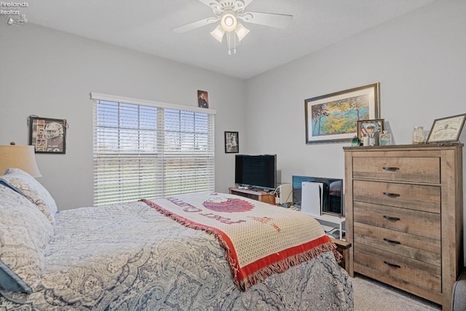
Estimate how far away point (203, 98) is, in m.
3.914
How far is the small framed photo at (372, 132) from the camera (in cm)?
255.9
